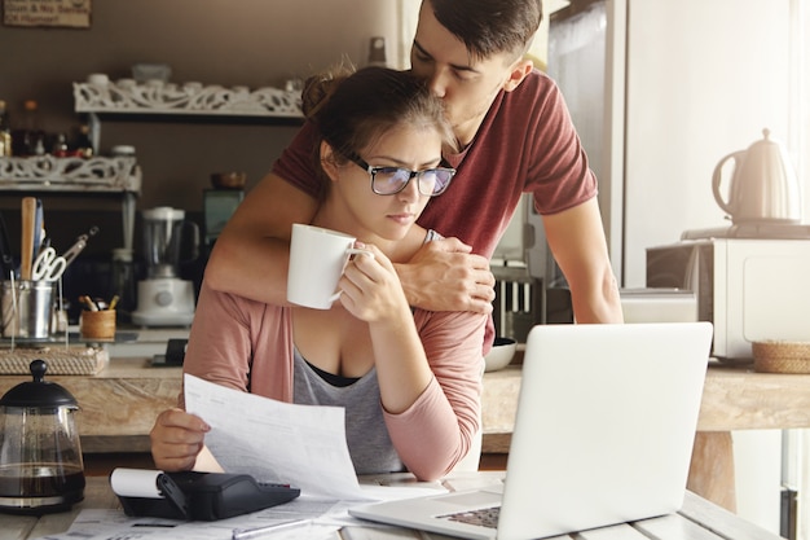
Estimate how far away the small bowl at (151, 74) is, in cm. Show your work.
Opposite edges: (131, 73), (171, 73)
True size ≈ 15.6 cm
Size in the image = 171 - 131 = 40 px
Focal length ≈ 1000 px
Depth = focal length × true size / size in the image = 1000 × 15.6 / 40 = 390.0 cm
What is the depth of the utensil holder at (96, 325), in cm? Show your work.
Opposite edges: (80, 325), (116, 325)
True size ≈ 9.5 cm
Size in the image = 116 - 80 = 36 px
Depth = focal length × true size / size in the image = 1000 × 9.5 / 36 = 263.9 cm
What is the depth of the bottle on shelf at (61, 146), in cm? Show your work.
Opposite edges: (60, 132), (60, 157)
True size ≈ 9.3 cm
Size in the image = 157 - 132 = 25 px
Depth = focal length × true size / size in the image = 1000 × 9.3 / 25 = 372.0 cm
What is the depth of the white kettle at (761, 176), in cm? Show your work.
Opposite edges: (764, 128), (764, 222)
True size ≈ 24.5 cm
Size in the image = 222 - 128 = 94 px
Depth = focal length × true size / size in the image = 1000 × 24.5 / 94 = 260.6 cm
